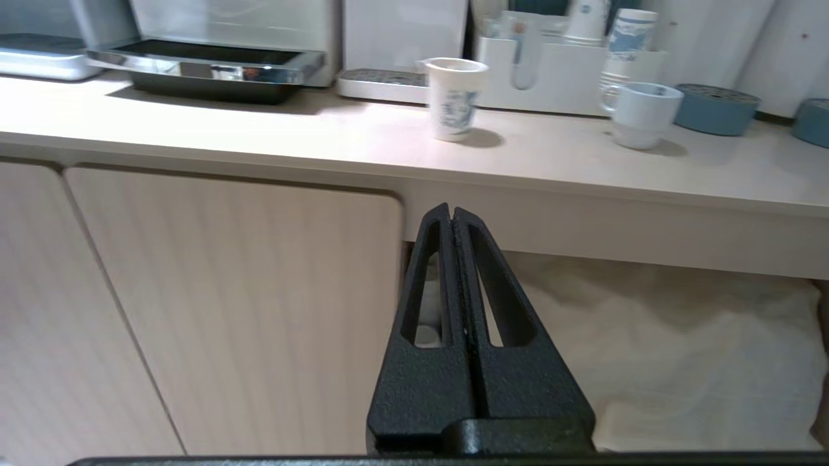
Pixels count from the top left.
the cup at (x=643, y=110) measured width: 0.091 m
